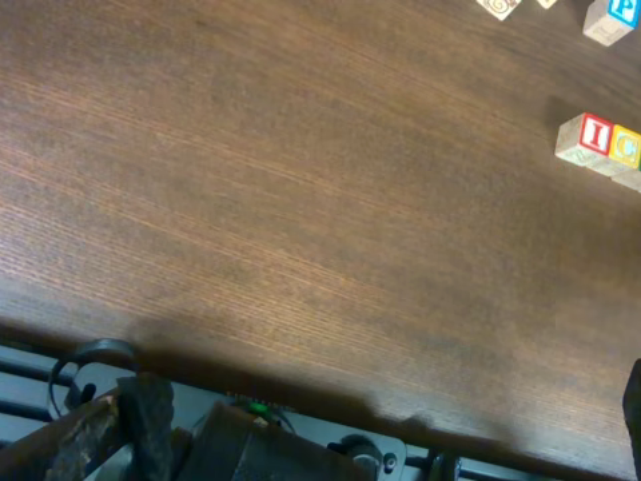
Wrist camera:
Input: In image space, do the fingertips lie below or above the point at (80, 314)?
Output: Below
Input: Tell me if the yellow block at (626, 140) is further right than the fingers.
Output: Yes
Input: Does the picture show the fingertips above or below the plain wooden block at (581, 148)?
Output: Below
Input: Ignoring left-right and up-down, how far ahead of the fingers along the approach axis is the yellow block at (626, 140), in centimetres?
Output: Around 28 centimeters
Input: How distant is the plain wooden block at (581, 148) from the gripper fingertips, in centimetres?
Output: Around 32 centimeters
